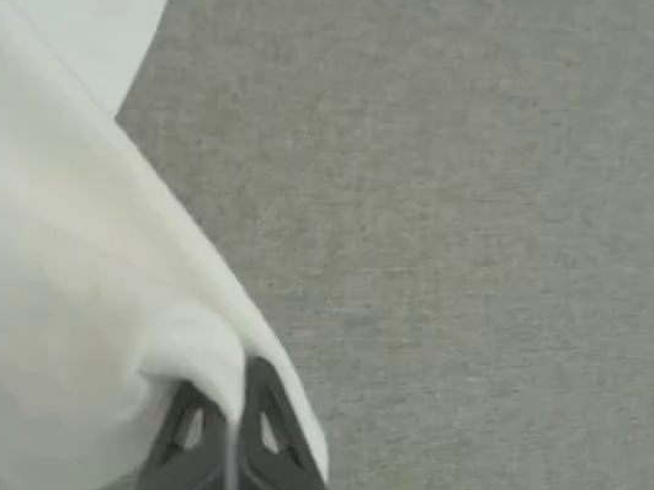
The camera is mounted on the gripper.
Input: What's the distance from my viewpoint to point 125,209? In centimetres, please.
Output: Approximately 12.1 centimetres.
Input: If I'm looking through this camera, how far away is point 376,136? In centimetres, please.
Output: Its depth is about 16.7 centimetres.
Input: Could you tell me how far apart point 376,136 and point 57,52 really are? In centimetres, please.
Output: About 8.2 centimetres.
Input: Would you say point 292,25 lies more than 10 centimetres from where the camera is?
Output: Yes
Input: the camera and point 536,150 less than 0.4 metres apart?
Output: Yes
